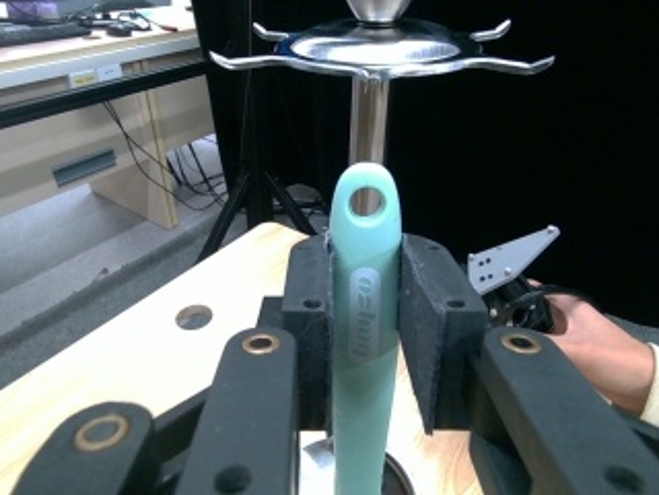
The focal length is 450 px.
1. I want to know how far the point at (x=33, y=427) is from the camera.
~45.7 centimeters.
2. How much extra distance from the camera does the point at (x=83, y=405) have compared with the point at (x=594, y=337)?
~9.4 centimeters.
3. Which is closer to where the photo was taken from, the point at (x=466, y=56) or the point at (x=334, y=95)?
The point at (x=466, y=56).
